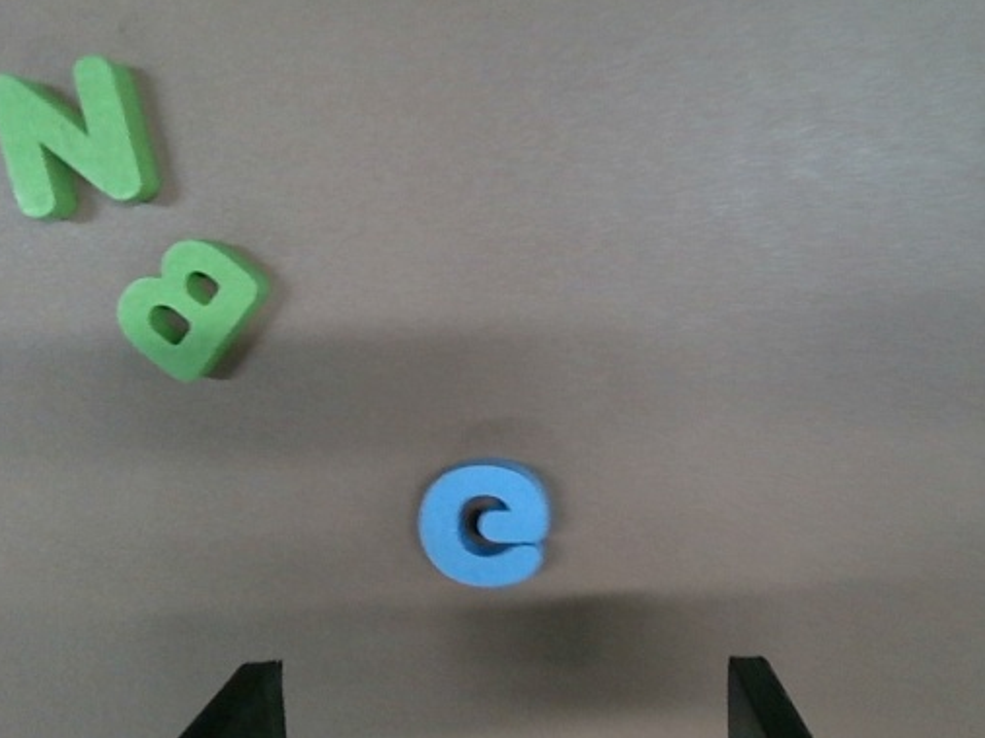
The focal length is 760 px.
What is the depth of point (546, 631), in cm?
19.8
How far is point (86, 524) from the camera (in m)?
0.192
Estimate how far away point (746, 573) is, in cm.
19.5
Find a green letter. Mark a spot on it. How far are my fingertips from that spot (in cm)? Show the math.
Where the fingertips would meet: at (505, 672), depth ≈ 16.4 cm
Green letter: at (47, 141), depth ≈ 16.8 cm
Forward = object depth − fingertip depth = 16.8 − 16.4 = 0.4 cm
Right of the fingertips ≈ -10.4 cm
Down from the fingertips ≈ -11.8 cm
Distance = √(forward² + right² + down²) = √(0.4² + (-10.4)² + (-11.8)²) = 15.7 cm
